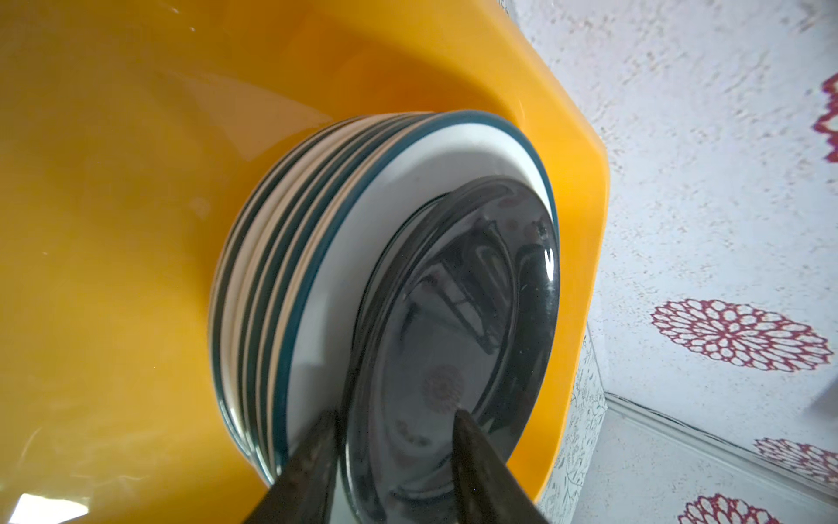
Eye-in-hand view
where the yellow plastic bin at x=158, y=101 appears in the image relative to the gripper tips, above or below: Above.
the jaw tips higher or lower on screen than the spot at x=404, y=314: Lower.
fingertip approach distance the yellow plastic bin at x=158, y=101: 1.9 inches.
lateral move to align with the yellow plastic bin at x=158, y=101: Left by 3.0 inches.
